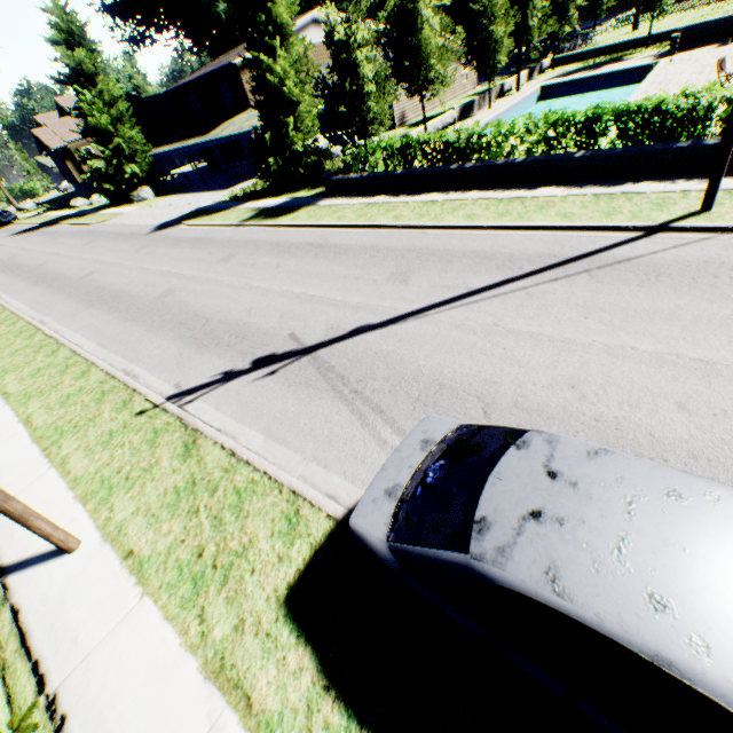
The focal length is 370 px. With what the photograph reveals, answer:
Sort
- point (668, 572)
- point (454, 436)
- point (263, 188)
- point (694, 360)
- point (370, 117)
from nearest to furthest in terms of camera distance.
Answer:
point (668, 572)
point (454, 436)
point (694, 360)
point (370, 117)
point (263, 188)

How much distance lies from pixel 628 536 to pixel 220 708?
3.85m

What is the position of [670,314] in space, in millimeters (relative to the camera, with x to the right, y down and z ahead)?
(5046, -865, 6082)

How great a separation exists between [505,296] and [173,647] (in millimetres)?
7659

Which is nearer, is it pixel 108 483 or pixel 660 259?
pixel 108 483

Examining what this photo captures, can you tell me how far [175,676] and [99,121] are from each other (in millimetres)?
42499

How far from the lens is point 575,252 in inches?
328

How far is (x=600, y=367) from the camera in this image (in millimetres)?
5582

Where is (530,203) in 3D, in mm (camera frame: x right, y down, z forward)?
(4870, -4836, 10859)

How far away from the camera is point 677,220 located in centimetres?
811

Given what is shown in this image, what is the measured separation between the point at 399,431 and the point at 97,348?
984 centimetres

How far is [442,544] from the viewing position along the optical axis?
2.71 metres

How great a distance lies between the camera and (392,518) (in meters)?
3.25

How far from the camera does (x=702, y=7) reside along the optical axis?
45719 millimetres

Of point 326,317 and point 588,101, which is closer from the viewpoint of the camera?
point 326,317

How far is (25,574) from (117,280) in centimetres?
1367

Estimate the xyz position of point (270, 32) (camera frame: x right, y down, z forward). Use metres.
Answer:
(-4.53, -15.81, 17.36)

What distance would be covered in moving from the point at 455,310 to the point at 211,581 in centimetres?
621

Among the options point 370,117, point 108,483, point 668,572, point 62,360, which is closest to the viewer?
point 668,572

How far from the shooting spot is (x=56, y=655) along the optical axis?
4156mm

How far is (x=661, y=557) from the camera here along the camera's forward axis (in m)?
2.19

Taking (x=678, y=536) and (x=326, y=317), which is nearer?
(x=678, y=536)

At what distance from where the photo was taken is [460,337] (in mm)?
6961
